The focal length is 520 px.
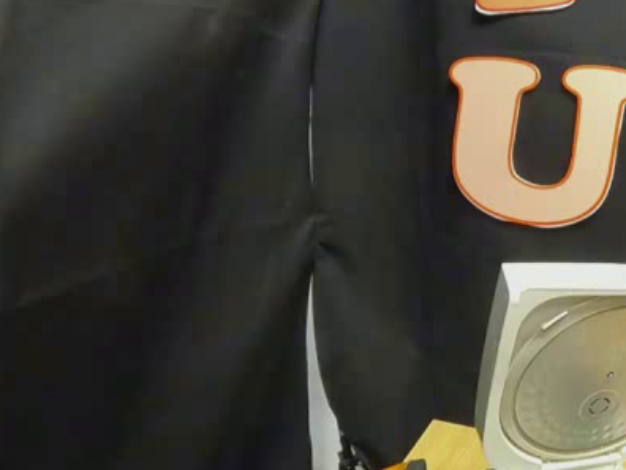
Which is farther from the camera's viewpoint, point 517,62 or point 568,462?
point 517,62

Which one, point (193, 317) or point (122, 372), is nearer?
point (122, 372)

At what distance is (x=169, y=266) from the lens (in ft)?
2.508

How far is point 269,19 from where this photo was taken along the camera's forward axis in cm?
84.6

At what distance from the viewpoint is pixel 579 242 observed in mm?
712

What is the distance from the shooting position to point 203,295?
818 mm

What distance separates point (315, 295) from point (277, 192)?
0.249 meters

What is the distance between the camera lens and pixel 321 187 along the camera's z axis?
982mm

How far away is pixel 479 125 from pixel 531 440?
0.590 metres

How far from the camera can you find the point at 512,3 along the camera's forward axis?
73.0 centimetres

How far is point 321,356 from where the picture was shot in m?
1.049

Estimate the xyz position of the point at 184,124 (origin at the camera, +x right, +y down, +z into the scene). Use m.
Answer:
(-0.213, -0.186, 0.757)

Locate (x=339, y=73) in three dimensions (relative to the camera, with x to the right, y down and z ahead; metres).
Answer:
(0.028, -0.342, 0.931)

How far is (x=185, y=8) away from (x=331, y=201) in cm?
49.2

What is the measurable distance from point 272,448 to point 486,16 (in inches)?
39.18

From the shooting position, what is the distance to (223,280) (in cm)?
85.3

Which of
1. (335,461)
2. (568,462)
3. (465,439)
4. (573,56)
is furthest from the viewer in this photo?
(335,461)

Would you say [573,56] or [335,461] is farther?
[335,461]

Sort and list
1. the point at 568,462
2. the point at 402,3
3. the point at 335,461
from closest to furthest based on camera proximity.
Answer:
1. the point at 568,462
2. the point at 402,3
3. the point at 335,461

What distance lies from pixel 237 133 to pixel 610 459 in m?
0.758

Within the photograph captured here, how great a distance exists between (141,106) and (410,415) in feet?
2.741

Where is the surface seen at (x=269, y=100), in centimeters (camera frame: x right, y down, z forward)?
(-9.4, -26.5, 88.8)

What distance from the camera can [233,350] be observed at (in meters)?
0.867
